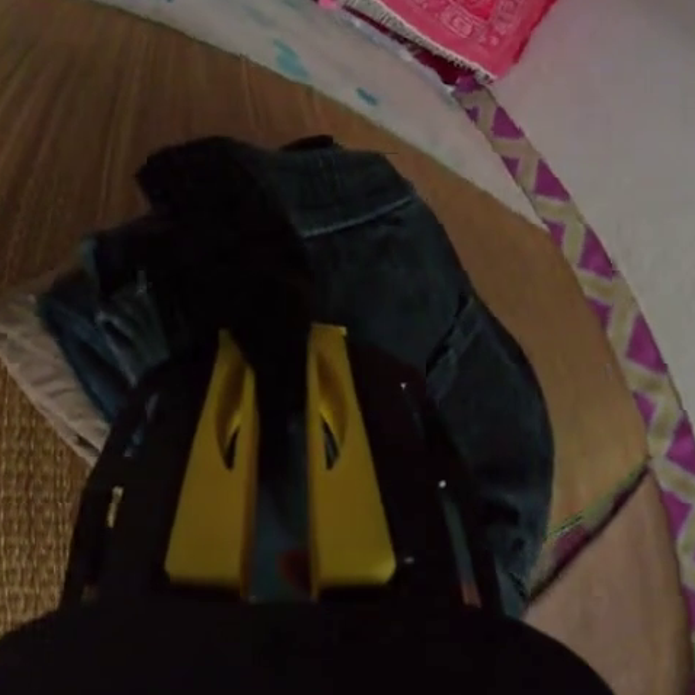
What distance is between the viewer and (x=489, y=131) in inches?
89.57

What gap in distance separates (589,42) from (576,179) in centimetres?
87.9

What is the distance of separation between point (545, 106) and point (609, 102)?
39.0 centimetres

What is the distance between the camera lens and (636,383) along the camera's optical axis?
1695 mm

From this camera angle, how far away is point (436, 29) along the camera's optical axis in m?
1.931

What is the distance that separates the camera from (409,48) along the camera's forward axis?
2064 mm

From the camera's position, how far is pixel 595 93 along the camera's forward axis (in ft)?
5.880

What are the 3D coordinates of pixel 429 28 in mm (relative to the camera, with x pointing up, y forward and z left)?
(1803, 1916, -539)

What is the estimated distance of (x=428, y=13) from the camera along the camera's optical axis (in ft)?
6.068

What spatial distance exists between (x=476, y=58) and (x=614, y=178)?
110.9 centimetres

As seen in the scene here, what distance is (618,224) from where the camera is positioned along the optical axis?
5.819 feet

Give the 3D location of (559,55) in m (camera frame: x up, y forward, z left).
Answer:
(1.679, 1.910, -1.329)

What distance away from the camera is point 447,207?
3.265 feet

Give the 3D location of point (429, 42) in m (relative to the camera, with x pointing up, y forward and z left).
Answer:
(1.757, 1.997, -0.544)

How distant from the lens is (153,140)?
0.427 metres
